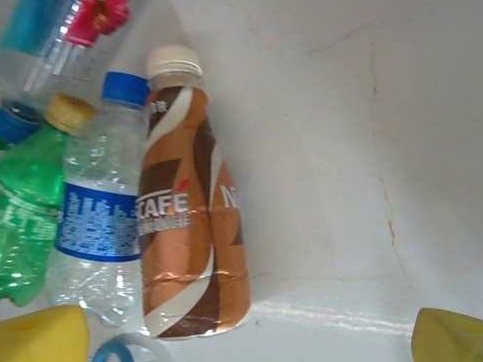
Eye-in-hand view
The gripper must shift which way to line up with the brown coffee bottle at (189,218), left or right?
left
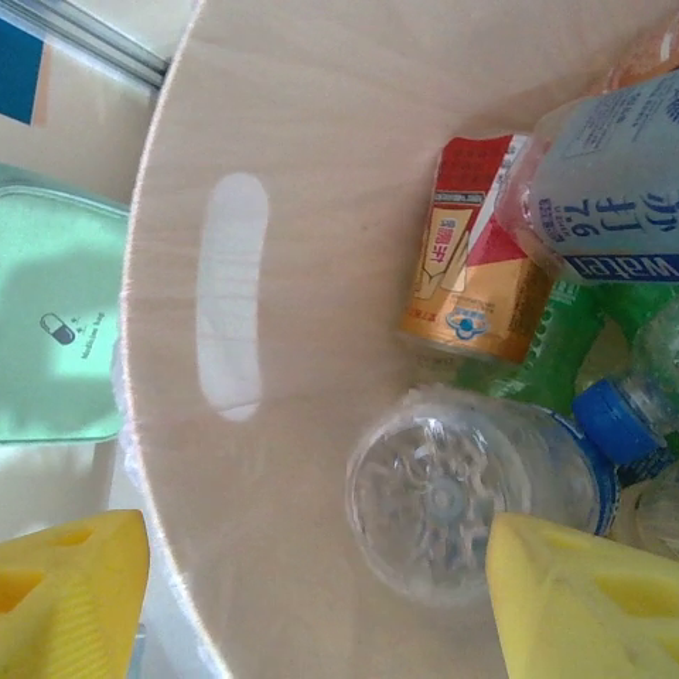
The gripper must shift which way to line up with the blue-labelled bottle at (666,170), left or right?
right
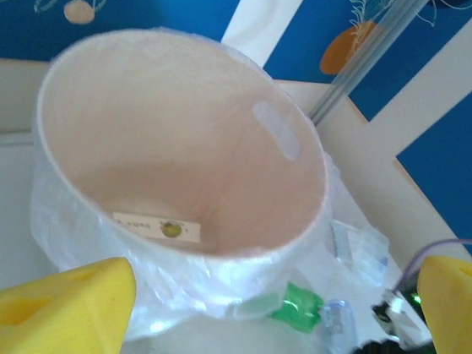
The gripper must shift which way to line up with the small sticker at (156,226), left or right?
left
